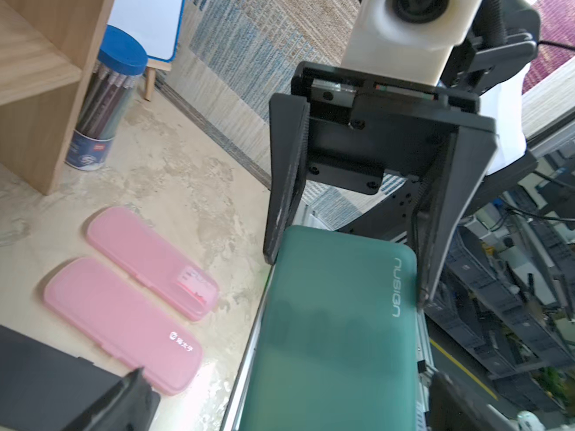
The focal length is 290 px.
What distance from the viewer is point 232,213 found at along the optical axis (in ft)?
2.163

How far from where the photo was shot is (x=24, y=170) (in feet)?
1.354

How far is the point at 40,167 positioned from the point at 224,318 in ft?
1.099

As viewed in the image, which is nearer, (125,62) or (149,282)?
(125,62)

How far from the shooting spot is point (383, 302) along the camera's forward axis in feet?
0.466

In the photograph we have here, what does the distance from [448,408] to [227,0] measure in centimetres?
76.2

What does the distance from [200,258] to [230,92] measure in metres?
0.420

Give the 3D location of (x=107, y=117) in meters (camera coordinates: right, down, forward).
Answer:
(-0.251, -0.128, 0.416)

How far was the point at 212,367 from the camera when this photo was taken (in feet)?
1.464

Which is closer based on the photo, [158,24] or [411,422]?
[411,422]

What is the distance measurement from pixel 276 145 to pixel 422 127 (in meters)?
0.080

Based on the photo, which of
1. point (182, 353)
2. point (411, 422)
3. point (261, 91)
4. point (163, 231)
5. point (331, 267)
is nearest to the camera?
point (411, 422)

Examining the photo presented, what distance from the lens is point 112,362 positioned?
0.373 m

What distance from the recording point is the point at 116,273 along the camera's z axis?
0.436 m

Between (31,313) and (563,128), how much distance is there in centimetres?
94.7

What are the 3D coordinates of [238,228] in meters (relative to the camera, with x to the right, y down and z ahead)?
(-0.108, 0.027, 0.647)

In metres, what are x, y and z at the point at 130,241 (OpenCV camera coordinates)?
(-0.249, 0.039, 0.471)

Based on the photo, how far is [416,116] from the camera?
0.156 meters

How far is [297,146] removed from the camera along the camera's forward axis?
0.499 ft

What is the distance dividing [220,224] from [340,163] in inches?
18.31

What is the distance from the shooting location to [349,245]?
6.14 inches

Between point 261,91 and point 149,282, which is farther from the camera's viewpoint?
point 261,91

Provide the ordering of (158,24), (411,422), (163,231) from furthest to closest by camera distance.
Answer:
(158,24), (163,231), (411,422)
